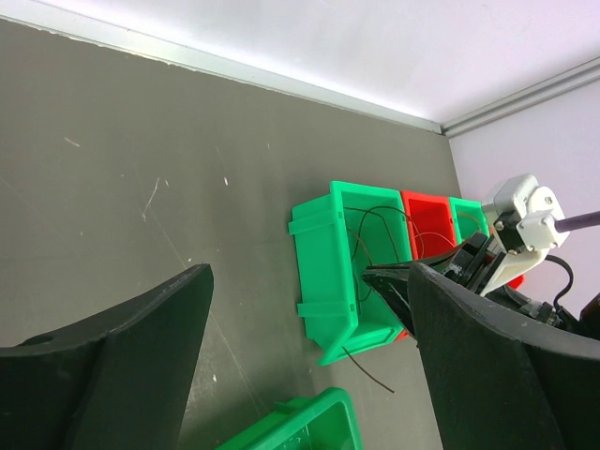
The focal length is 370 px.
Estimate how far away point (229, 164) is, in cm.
38.1
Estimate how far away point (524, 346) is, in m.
0.067
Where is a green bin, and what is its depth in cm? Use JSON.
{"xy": [347, 318], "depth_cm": 34.1}
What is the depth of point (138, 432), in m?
0.087
